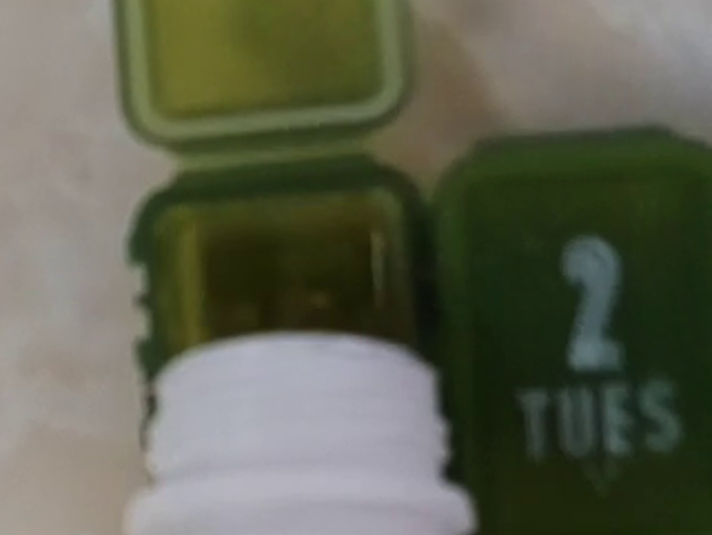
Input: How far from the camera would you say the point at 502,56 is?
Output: 13.1 cm.
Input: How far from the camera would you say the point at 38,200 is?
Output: 12.9 cm.
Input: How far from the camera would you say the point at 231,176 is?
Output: 11.1 cm.
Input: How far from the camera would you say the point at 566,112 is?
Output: 13.0 cm.
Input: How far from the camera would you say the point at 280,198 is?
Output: 10.8 cm.
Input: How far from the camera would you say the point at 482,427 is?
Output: 10.4 cm.
